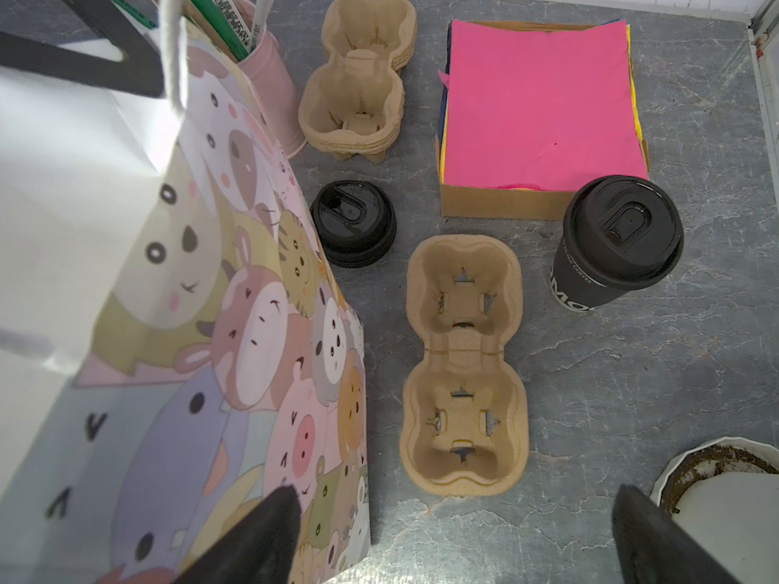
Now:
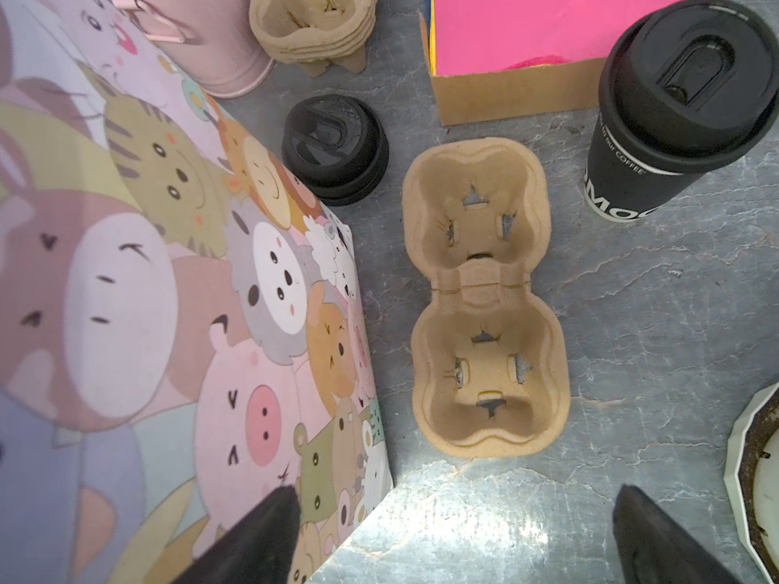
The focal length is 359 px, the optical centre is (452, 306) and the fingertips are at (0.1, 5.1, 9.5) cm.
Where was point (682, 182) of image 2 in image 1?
[619, 292]
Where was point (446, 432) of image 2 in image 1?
[425, 470]
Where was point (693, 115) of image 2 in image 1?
[623, 253]
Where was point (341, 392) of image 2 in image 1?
[351, 444]
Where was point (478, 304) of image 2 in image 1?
[461, 365]
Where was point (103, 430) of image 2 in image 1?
[238, 409]
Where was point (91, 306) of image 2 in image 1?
[252, 333]
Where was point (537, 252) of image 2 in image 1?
[511, 329]
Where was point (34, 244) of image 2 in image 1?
[243, 293]
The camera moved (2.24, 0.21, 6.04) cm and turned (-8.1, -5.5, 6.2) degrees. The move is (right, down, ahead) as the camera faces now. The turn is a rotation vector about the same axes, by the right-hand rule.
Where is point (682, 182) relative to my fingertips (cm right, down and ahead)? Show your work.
Match in image 1: (619, 292)
Lens distortion: small, but non-square pixels can throw off triangulation
Estimated depth ≈ 20.5 cm
Right of the camera ≈ 13.2 cm
Down from the camera ≈ -6.6 cm
From the fingertips = (right, down, depth) - fingertips = (13.2, -6.6, 20.5) - (0.1, 5.1, 9.5) = (13.1, -11.7, 11.0) cm
Between the fingers? no
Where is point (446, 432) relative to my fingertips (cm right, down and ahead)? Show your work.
Match in image 1: (425, 470)
Lens distortion: small
Without the rotation = (425, 470) rotated by (8.1, 5.5, -6.2) degrees = (474, 412)
Disparity in x = 474 - 446 = 28 px
Pixels from centre = 474 - 452 = 22 px
Depth = (focal length · move right - pixels from centre · move ahead) / disparity = (359 · 2.24 - 22 · 6.04) / 28 = (804.16 - 132.88) / 28 = 671.28 / 28 = 24.0 cm
Right of the camera ≈ -0.4 cm
Down from the camera ≈ 7.9 cm
From the fingertips = (right, down, depth) - fingertips = (-0.4, 7.9, 24.0) - (0.1, 5.1, 9.5) = (-0.5, 2.8, 14.5) cm
Between the fingers? no
